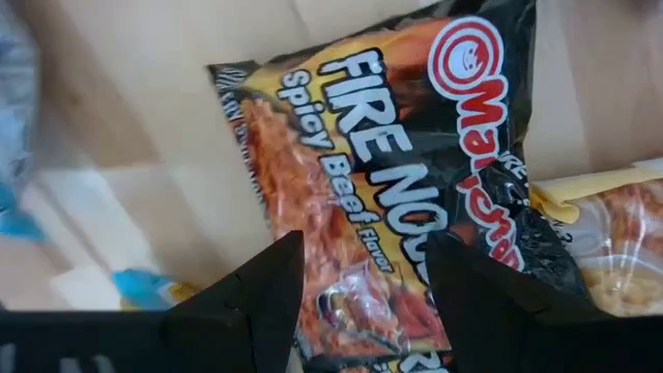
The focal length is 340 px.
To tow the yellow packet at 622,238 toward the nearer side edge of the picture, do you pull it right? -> yes
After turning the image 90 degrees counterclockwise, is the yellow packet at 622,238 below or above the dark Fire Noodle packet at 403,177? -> above
